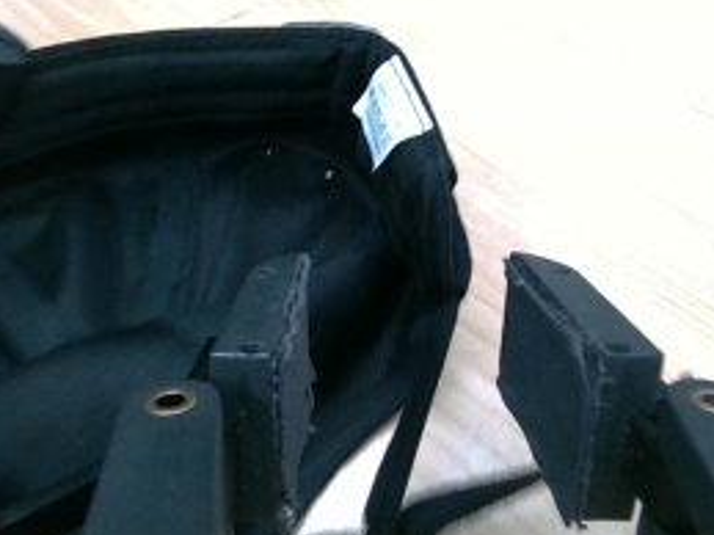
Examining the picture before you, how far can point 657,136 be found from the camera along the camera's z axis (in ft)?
0.772

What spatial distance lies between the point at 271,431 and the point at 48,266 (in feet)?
0.483

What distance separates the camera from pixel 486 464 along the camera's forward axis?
6.12 inches

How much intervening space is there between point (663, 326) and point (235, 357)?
0.151m

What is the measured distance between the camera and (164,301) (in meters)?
0.186

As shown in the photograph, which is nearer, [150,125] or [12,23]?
[150,125]

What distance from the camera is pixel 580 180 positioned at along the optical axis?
221 mm

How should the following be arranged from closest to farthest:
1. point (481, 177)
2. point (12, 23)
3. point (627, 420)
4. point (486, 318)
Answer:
point (627, 420) → point (486, 318) → point (481, 177) → point (12, 23)

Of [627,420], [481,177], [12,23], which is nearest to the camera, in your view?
[627,420]

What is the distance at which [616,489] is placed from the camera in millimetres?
74

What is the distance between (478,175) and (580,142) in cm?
4.6

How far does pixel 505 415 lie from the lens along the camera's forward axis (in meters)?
0.164

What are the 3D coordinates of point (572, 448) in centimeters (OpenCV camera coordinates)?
(2.7, 2.3, 7.6)

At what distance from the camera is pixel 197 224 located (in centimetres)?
19.7

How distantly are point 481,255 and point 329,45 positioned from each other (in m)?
0.083

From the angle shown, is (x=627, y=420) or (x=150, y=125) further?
(x=150, y=125)

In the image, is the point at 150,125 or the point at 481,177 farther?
the point at 481,177

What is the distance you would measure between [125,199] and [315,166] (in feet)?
0.213

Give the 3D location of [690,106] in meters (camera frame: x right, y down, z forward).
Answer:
(0.138, -0.067, 0.246)

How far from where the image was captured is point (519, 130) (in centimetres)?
24.0

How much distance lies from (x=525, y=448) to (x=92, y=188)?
0.159 metres

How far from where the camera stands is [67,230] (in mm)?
196

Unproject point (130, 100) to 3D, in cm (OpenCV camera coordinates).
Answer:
(-7.2, -5.3, 19.1)
